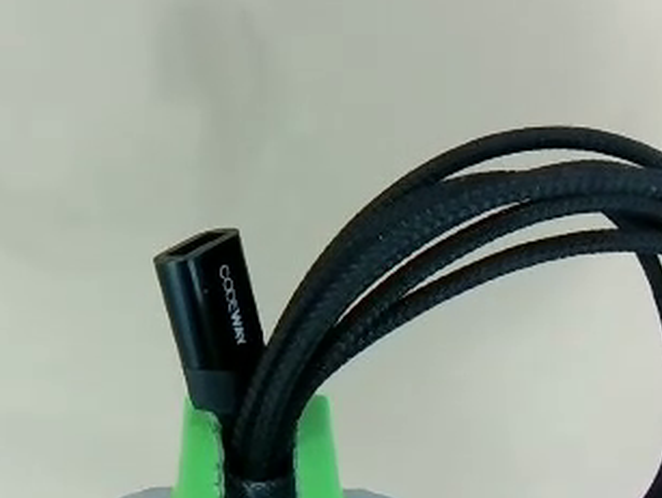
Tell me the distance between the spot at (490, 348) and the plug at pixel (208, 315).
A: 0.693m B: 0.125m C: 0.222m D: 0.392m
C
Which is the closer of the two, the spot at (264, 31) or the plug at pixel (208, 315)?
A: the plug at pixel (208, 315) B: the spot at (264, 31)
A
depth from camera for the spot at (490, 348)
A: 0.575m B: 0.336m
B
